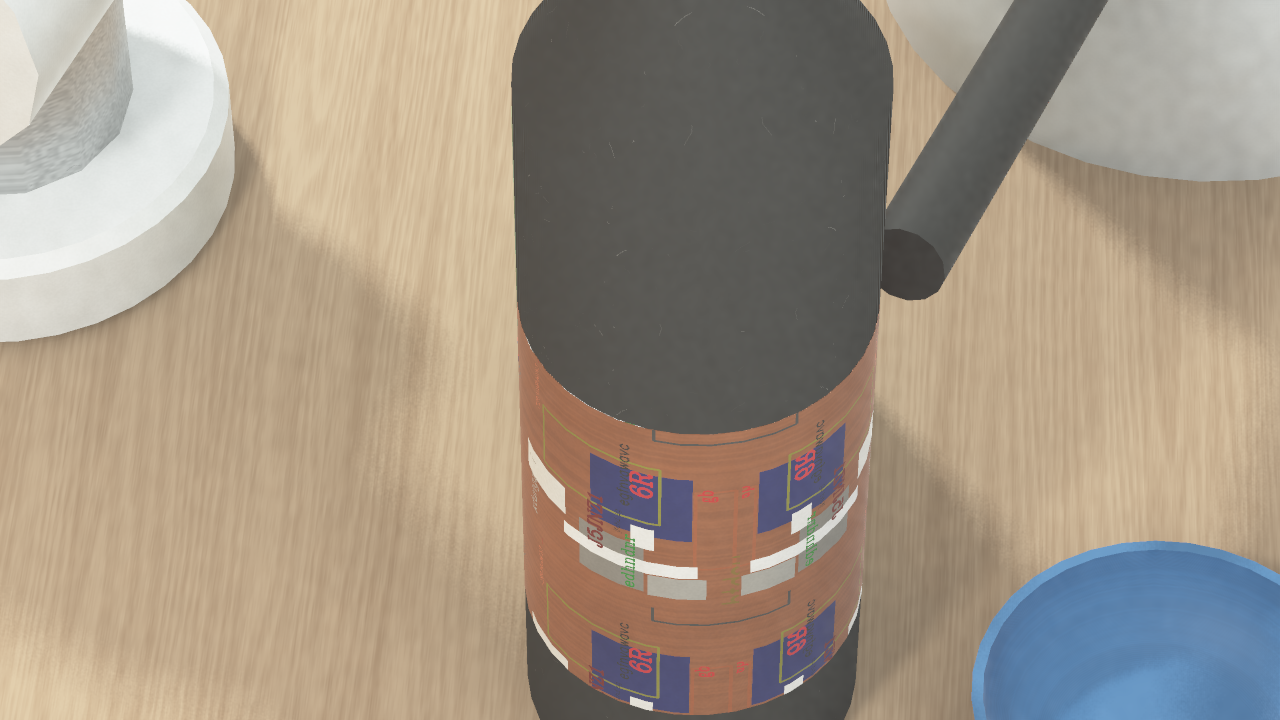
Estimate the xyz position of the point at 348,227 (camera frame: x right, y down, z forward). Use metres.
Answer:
(-0.084, -0.038, 1.368)

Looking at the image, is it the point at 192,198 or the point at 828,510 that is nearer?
the point at 828,510

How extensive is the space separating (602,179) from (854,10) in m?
0.071

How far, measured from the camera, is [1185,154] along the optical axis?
1.371m

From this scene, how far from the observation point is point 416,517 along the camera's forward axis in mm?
1301

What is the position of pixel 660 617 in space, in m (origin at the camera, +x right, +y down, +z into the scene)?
(0.005, 0.064, 1.179)

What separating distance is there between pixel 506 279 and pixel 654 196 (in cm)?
29.8

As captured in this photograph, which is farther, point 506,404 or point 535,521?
point 506,404

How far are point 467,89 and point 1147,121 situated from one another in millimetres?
201

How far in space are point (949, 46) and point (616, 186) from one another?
0.344m

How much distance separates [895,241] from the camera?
46.37 inches

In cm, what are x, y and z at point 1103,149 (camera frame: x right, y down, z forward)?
(13.5, -6.1, 137.7)

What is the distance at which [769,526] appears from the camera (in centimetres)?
115.5

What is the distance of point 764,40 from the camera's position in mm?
1049

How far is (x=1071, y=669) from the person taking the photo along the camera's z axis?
1.261 meters

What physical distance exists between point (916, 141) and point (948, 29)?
34mm

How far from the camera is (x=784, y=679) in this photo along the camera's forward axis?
120.9cm

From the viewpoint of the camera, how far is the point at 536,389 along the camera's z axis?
3.761 feet

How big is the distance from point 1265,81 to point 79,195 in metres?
0.337

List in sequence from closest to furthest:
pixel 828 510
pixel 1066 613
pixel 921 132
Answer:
pixel 828 510 < pixel 1066 613 < pixel 921 132

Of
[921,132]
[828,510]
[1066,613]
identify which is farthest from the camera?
[921,132]

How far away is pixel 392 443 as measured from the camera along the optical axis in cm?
131.7
